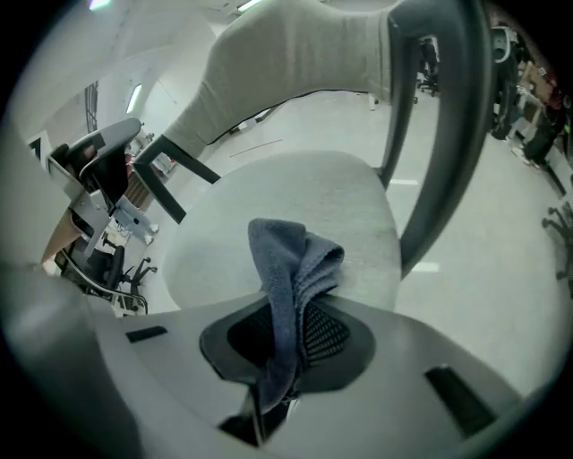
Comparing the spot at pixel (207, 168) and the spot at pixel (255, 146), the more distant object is the spot at pixel (255, 146).
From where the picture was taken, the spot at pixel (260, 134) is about 6.0 ft away.
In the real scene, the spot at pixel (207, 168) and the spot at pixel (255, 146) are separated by 5.1 ft, point to point.
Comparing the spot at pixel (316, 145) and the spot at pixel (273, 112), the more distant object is the spot at pixel (273, 112).
